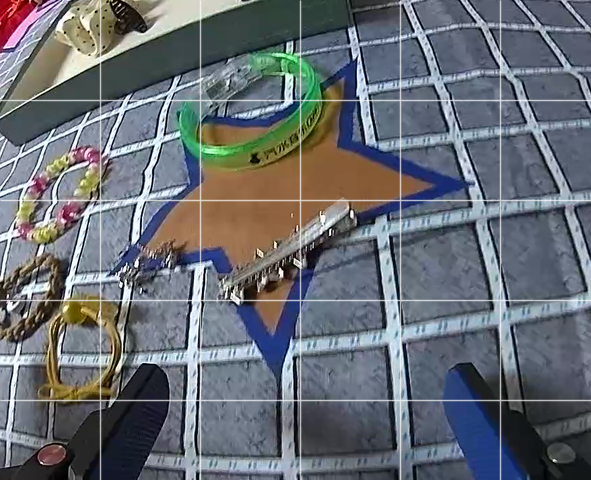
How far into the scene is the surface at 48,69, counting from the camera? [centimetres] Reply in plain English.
33.2 centimetres or so.
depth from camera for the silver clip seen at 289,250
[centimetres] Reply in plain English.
It's roughly 16.1 centimetres from the lens.
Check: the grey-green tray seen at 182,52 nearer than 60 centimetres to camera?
Yes.
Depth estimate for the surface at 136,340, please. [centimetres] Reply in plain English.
Maybe 16.9 centimetres.
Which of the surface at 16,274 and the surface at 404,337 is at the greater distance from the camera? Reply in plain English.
The surface at 16,274 is the more distant one.
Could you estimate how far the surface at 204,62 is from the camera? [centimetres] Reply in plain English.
Somewhere near 25.2 centimetres.
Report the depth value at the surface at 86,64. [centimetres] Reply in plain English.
31.8 centimetres, roughly.
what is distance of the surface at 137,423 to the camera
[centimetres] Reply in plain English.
Around 9.0 centimetres.
